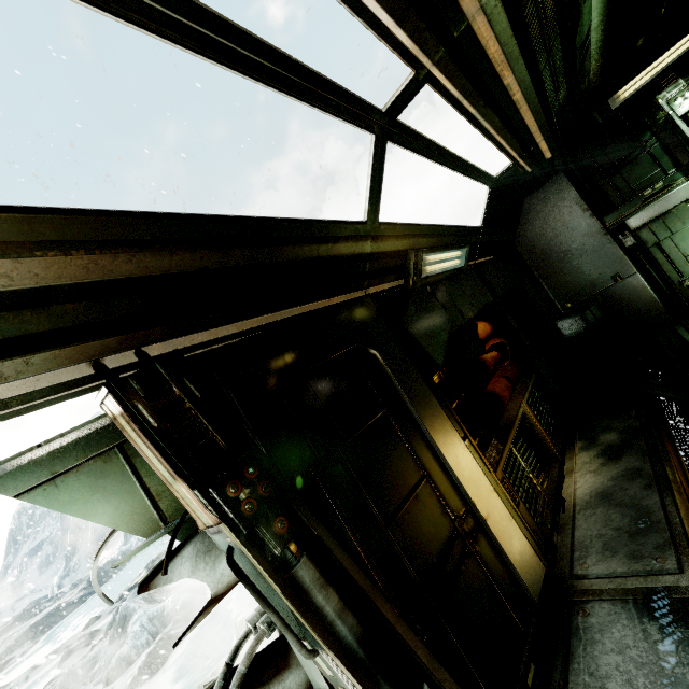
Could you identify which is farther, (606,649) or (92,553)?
(92,553)

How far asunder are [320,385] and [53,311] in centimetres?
131

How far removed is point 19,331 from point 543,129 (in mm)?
5660

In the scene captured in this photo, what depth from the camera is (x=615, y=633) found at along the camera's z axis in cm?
214

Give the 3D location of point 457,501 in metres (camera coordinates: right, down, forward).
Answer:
(0.77, 1.07, 2.36)

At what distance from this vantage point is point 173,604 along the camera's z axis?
9.99m

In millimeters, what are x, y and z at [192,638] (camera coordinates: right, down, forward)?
(-3924, 7585, 8875)

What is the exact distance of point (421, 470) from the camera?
228 centimetres

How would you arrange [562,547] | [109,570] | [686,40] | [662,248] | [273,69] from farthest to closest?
1. [109,570]
2. [662,248]
3. [686,40]
4. [562,547]
5. [273,69]

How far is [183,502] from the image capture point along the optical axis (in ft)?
4.19

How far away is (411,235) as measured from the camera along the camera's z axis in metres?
3.37

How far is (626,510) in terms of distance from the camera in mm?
2953

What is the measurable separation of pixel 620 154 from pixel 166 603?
1626cm

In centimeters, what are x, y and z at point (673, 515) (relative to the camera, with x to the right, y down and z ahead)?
(253, 131, 265)

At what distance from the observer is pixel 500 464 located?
307cm

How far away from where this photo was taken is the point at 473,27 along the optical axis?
210cm

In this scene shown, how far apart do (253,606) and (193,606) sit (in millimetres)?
4172

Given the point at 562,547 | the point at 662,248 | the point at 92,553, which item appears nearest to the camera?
the point at 562,547

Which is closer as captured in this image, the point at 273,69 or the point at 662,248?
the point at 273,69

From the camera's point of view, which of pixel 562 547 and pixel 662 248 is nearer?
pixel 562 547

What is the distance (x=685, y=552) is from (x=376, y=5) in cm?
377

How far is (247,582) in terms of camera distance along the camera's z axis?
122 centimetres

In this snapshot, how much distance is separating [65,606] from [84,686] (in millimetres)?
21852
